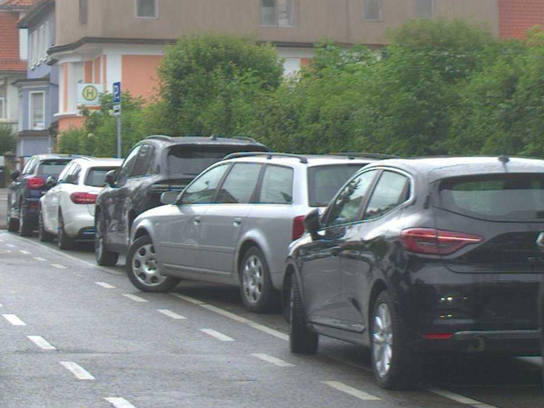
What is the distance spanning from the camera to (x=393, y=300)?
12.4 meters

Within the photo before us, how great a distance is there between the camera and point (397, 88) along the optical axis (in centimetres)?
2606

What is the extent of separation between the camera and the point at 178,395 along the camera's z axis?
11432 millimetres

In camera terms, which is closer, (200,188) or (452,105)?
(200,188)

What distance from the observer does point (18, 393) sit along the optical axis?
436 inches

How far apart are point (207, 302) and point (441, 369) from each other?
20.3ft

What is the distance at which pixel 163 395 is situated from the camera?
11271mm

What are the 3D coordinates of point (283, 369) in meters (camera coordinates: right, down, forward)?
(0.07, 1.05, 12.61)

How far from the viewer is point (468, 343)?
470 inches

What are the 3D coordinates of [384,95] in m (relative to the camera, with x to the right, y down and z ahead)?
(1.58, -1.52, 27.94)

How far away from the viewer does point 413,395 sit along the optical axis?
36.7 ft

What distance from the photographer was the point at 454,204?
11.9m

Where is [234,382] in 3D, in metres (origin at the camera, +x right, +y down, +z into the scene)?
(-0.22, 1.06, 11.80)

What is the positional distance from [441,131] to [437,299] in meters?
13.4

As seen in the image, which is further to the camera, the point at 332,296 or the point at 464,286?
the point at 332,296

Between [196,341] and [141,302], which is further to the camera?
[141,302]

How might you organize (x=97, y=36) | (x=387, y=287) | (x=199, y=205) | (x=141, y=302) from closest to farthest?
(x=387, y=287) < (x=141, y=302) < (x=199, y=205) < (x=97, y=36)

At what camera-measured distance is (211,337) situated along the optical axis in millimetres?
14883

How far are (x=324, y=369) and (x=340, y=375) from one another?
37cm

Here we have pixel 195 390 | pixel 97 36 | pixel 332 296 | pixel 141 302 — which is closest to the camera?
pixel 195 390

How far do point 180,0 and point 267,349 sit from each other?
57.2 meters

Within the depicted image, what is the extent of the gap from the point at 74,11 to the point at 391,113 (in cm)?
5264

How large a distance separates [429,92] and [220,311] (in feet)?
27.7
